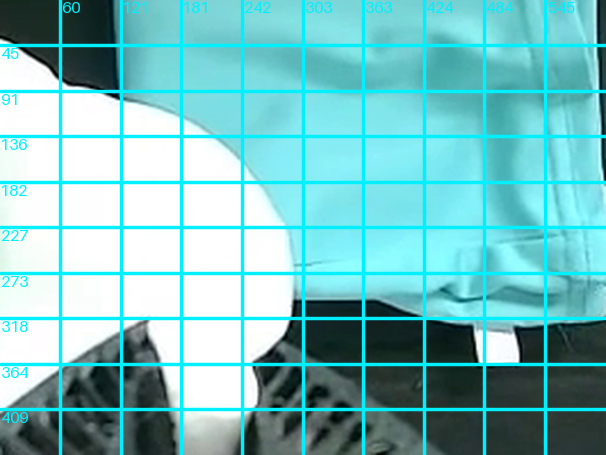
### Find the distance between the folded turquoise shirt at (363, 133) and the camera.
35.7 cm

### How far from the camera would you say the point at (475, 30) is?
36.8 cm

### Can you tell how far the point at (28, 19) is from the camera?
36.1 cm

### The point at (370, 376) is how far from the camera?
36.0 cm

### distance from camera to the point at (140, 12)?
34.9 cm

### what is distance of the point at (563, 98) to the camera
36.5 cm

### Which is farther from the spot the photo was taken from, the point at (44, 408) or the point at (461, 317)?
the point at (461, 317)

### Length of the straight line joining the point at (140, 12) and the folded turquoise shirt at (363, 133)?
8.7 cm

